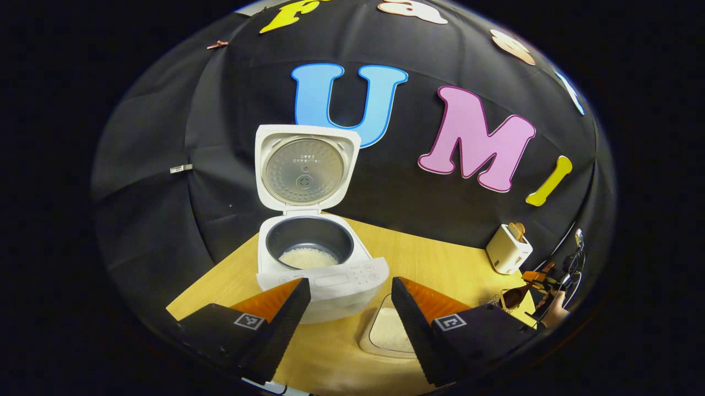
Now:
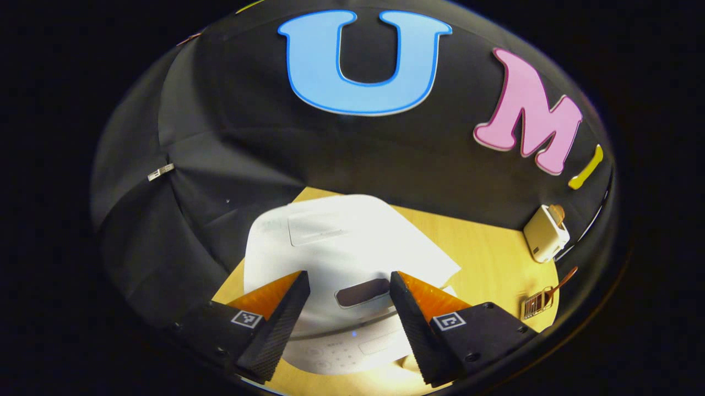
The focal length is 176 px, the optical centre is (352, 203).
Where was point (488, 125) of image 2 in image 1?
[429, 155]
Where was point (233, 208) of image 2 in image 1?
[235, 212]
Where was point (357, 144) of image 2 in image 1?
hidden
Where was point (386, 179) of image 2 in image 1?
[356, 198]
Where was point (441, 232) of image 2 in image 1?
[403, 246]
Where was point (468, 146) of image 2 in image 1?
[416, 172]
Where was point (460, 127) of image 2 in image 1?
[410, 158]
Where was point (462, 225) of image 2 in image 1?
[423, 242]
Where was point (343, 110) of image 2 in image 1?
hidden
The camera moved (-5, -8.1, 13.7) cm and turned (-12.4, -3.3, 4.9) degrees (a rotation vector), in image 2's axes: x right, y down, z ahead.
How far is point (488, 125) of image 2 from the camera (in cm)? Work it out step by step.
In image 1: (429, 155)
Lens distortion: too large to triangulate
Estimated depth ≈ 25.4 cm
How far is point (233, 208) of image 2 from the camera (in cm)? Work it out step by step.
In image 1: (235, 212)
Lens distortion: too large to triangulate
Estimated depth ≈ 58.5 cm
